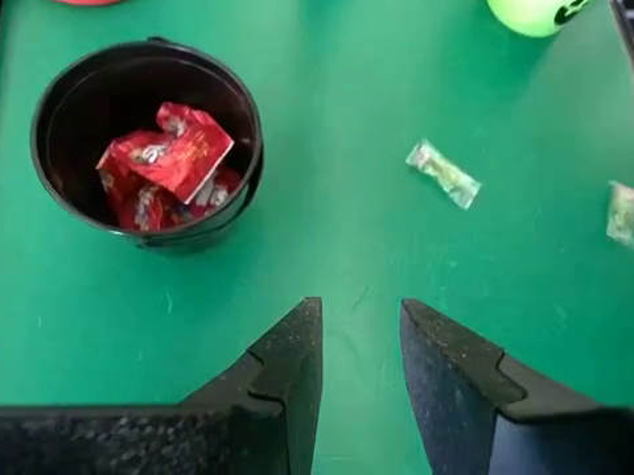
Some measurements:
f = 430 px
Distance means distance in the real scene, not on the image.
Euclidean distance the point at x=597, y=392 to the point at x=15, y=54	643 millimeters
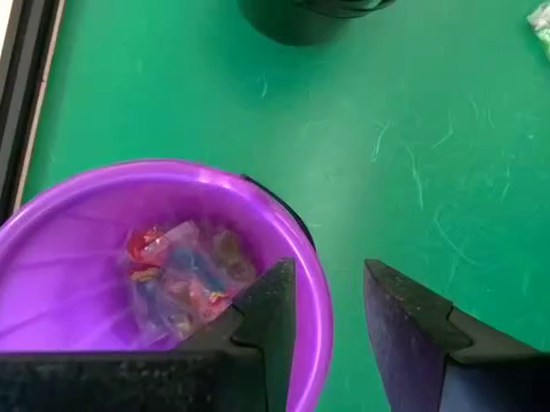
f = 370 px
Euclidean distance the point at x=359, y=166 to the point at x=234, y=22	162 millimeters
